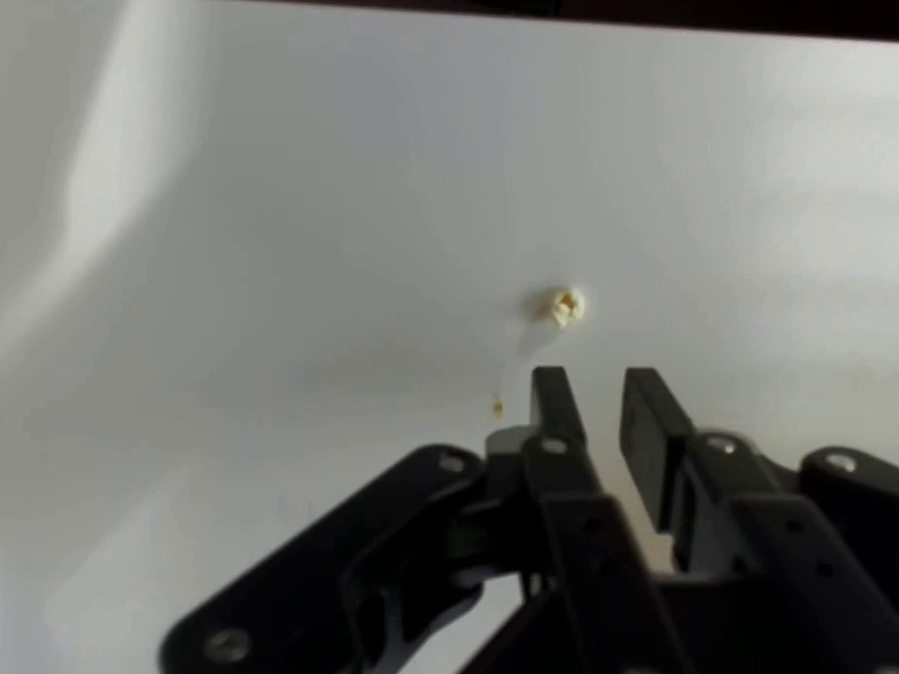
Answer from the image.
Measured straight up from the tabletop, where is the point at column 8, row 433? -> 0mm
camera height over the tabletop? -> 191mm
